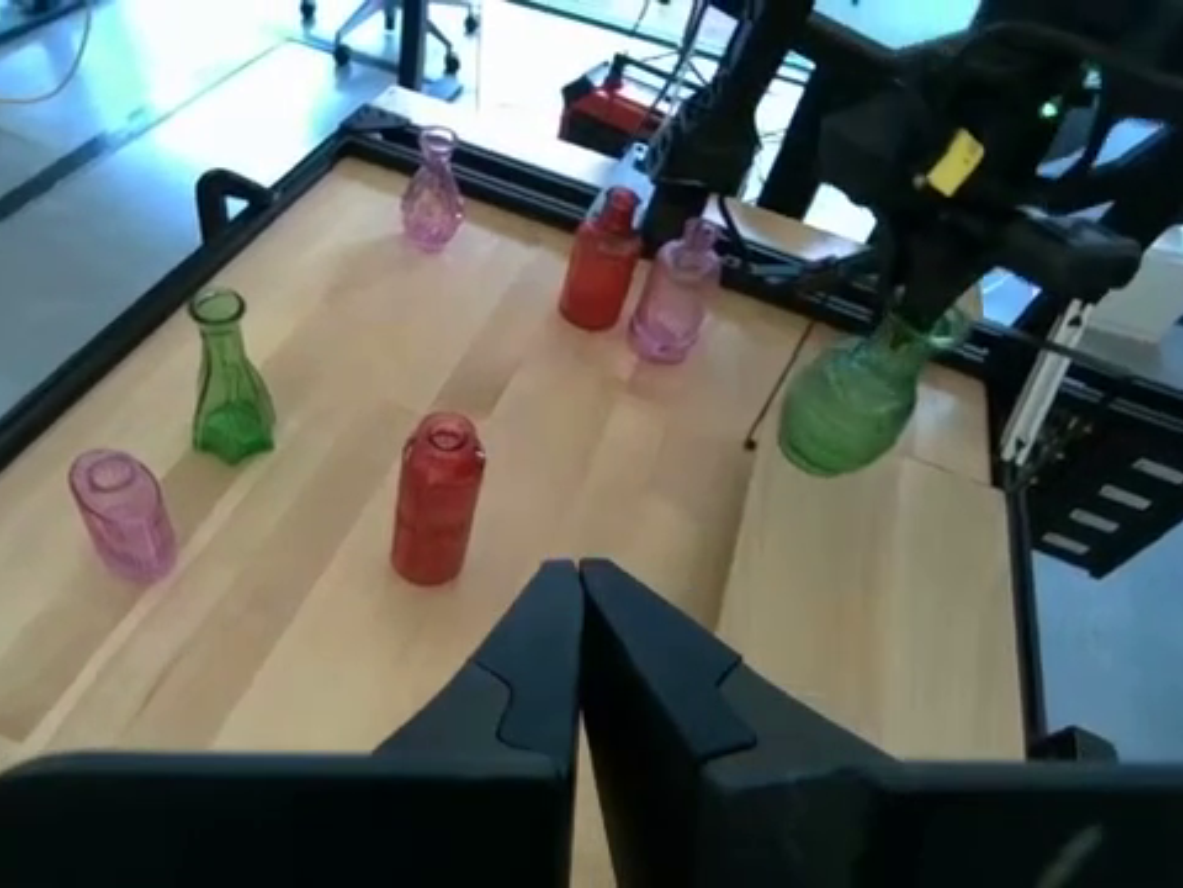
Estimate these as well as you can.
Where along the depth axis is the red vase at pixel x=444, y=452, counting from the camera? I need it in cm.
Estimated at 47 centimetres.

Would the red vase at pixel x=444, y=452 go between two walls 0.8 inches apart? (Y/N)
N

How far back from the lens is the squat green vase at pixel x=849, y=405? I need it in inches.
Roughly 19 inches from the viewpoint.

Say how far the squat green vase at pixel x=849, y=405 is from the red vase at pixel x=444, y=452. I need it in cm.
Roughly 25 centimetres.

